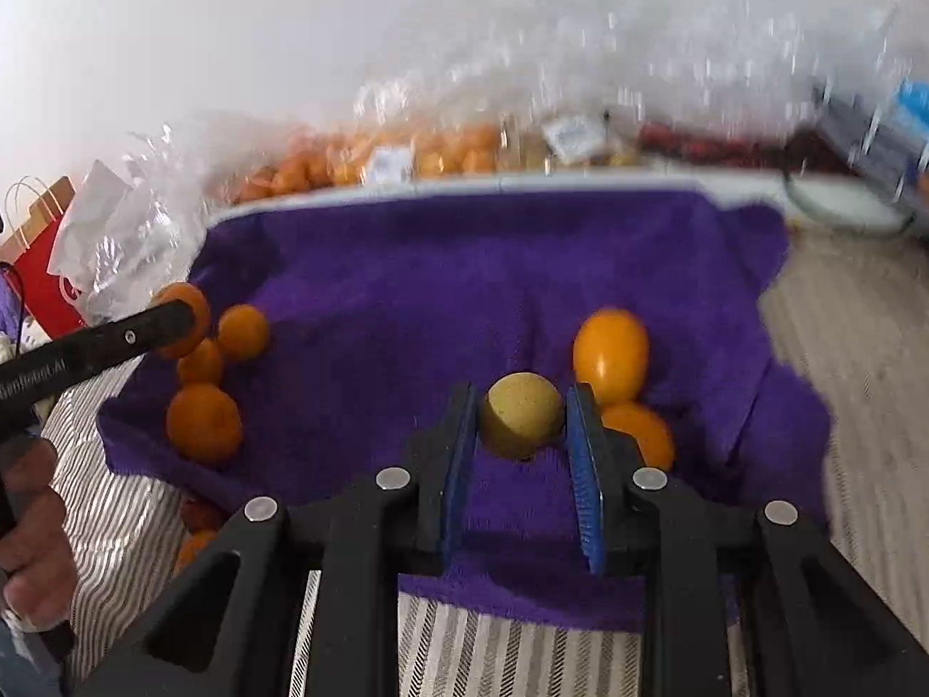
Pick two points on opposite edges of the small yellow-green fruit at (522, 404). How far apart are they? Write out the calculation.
Actual span ~ 2.4 cm
Edges: (517, 459), (525, 372)
Span in pixels = sqrt((525 - 517)**2 + (459 - 372)**2) = 87 px
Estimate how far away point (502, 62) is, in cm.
34.8
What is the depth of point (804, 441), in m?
0.114
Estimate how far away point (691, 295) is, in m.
0.193
